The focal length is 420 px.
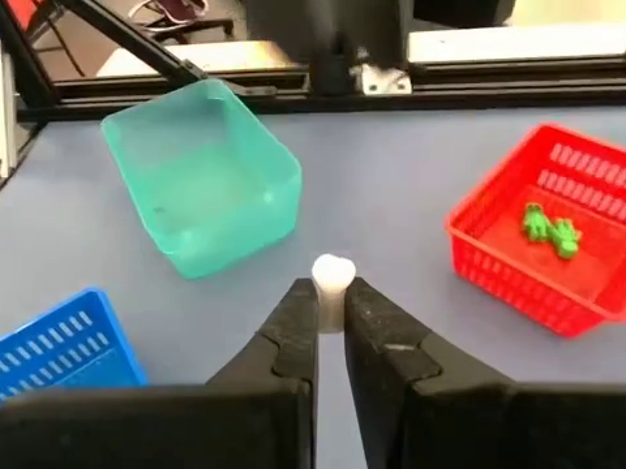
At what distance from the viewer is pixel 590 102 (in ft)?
1.501

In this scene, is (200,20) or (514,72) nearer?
(514,72)

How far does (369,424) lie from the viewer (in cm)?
8.2

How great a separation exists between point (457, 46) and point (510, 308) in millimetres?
394

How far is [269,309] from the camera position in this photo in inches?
12.71

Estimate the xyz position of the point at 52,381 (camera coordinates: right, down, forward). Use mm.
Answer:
(-184, 104, 286)

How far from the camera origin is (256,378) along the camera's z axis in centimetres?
5.9

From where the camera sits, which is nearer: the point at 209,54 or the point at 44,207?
the point at 44,207

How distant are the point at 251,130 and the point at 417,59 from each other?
282 mm

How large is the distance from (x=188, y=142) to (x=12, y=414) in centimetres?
44.3

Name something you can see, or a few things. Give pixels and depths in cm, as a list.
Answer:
- small white trinket (333, 276): 9.4 cm

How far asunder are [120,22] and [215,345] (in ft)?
1.180

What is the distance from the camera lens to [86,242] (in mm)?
378

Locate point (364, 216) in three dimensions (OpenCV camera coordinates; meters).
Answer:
(0.045, -0.016, 0.380)

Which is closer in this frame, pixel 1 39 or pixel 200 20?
pixel 1 39

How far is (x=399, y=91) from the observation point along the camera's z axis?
0.467 metres

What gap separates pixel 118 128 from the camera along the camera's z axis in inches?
15.63

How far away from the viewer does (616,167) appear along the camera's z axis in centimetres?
33.6
